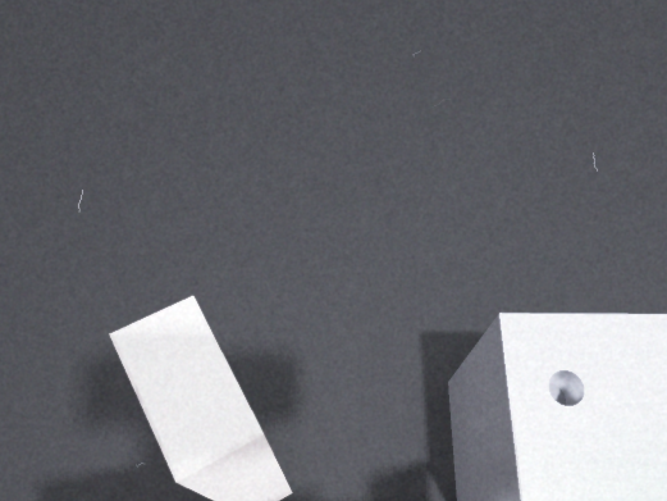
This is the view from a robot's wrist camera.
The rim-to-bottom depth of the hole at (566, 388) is 0.014 meters.
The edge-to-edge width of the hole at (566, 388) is 0.011 meters.
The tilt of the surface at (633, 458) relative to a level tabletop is 0°.
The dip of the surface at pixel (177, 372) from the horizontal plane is 0°.
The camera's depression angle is 62°.
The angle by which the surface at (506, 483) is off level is 90°.
